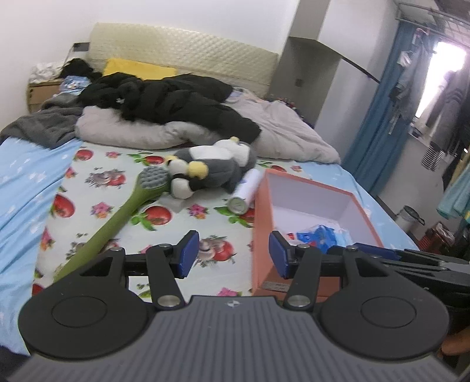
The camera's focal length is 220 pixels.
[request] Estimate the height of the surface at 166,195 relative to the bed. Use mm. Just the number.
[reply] 16
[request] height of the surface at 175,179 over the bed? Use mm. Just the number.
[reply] 60
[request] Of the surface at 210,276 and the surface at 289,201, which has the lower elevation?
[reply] surface at 210,276
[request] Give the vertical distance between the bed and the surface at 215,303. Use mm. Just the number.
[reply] 325
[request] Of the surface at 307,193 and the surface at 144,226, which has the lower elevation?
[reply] surface at 144,226
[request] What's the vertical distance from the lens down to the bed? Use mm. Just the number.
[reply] 386
